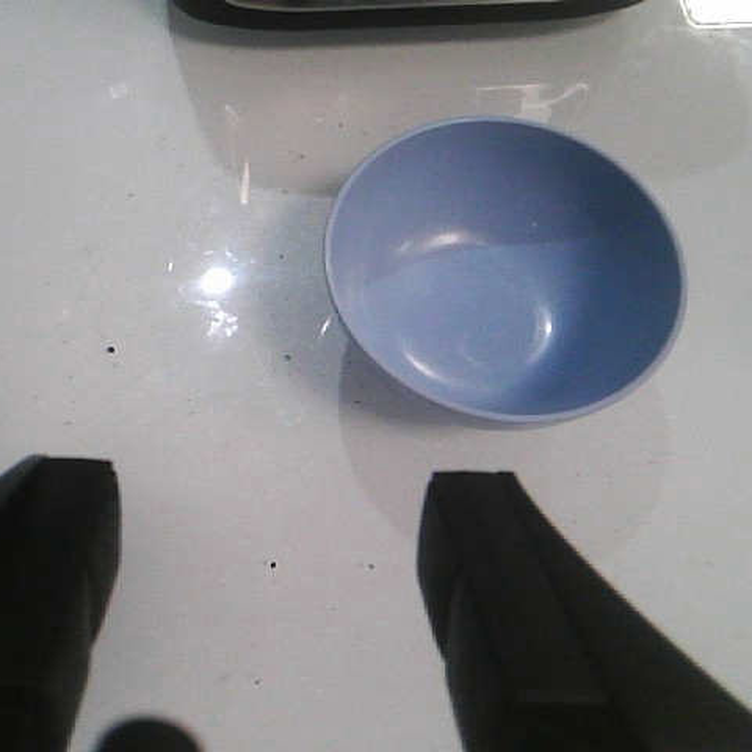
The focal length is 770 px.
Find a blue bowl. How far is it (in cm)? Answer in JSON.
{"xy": [503, 267], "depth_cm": 35.0}
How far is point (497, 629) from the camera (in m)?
0.081
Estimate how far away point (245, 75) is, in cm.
41.0
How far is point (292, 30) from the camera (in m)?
0.423
